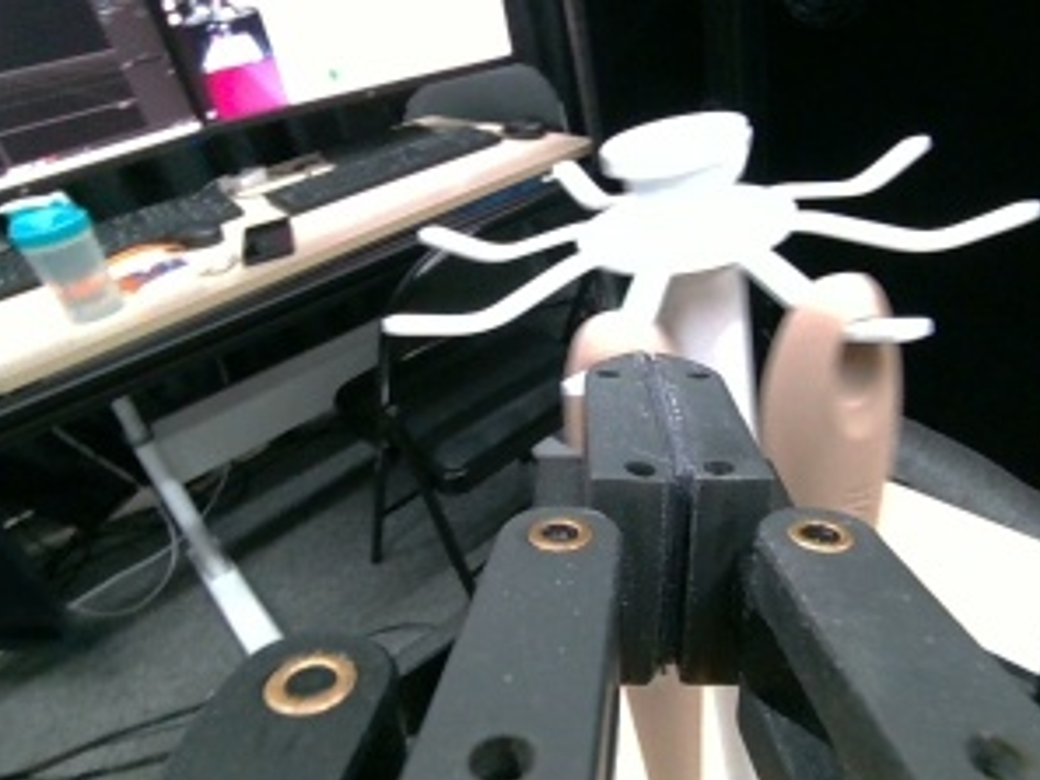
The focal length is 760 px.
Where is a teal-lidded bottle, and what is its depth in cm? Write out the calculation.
Position in the image: (68, 253)
Endpoints: (37, 198), (85, 318)
Size in the image = sqrt((85 - 37)^2 + (318 - 198)^2) = 129 px
Physical size: about 16.0 cm
Distance = focal length * physical size / size in the image = 760 * 16.0 / 129 = 94.3 cm
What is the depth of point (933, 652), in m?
0.06
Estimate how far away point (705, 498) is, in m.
0.09
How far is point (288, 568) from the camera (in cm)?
166.9
